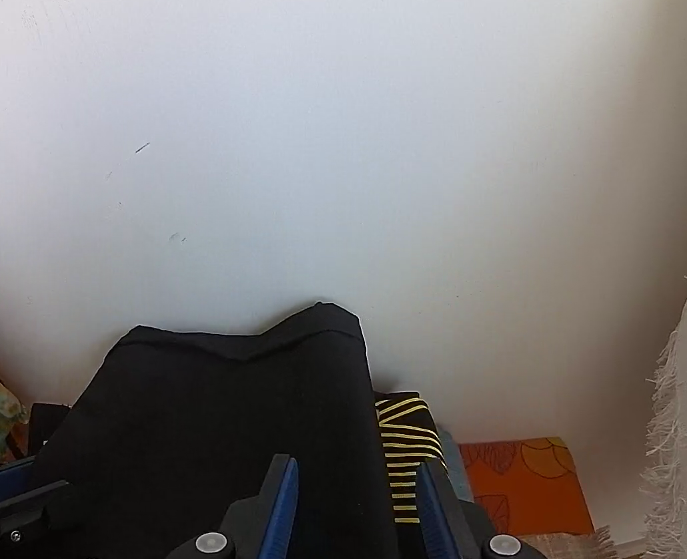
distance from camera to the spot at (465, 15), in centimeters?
15.8 cm
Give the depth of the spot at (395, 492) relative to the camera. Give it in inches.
6.3 in
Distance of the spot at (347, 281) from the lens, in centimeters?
23.0 cm
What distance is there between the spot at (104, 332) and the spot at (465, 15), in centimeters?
28.8 cm
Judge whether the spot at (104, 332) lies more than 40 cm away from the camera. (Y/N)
N
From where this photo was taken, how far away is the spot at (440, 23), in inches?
6.3 in
